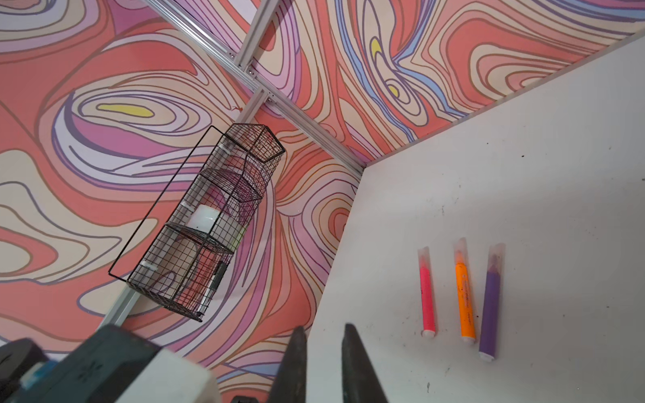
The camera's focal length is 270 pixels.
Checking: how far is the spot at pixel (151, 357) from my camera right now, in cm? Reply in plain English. It's 8.7 centimeters away.
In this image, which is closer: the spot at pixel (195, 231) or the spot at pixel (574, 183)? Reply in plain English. I'd say the spot at pixel (574, 183).
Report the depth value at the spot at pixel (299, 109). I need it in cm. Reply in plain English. Around 79.6 centimeters.
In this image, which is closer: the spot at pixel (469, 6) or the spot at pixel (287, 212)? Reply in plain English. The spot at pixel (469, 6), I think.
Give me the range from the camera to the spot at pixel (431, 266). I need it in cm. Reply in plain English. 45.8 centimeters from the camera.
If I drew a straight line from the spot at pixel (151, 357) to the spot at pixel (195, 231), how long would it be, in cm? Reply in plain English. Roughly 43.3 centimeters in a straight line.
